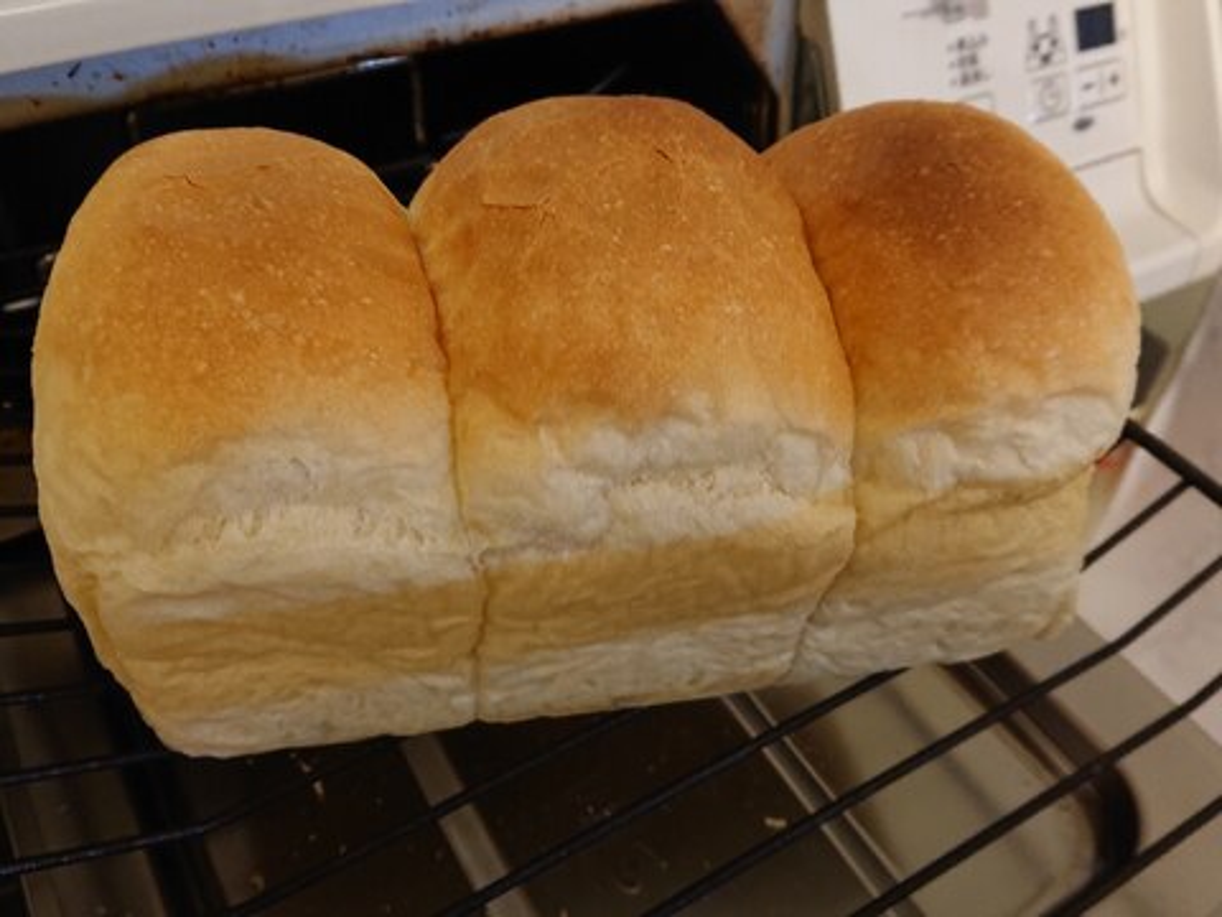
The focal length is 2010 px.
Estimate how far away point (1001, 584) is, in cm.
39.0
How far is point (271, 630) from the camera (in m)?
0.357
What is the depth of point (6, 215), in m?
0.427
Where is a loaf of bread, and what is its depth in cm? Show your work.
Pixel: (568, 411)
Endpoints: (42, 464), (1134, 357)
Apparent span = sqrt((1134 - 42)**2 + (464 - 357)**2) = 1097 px
Actual span ~ 19.5 cm
Depth = focal length * actual span / apparent span = 2010 * 19.5 / 1097 = 35.7 cm
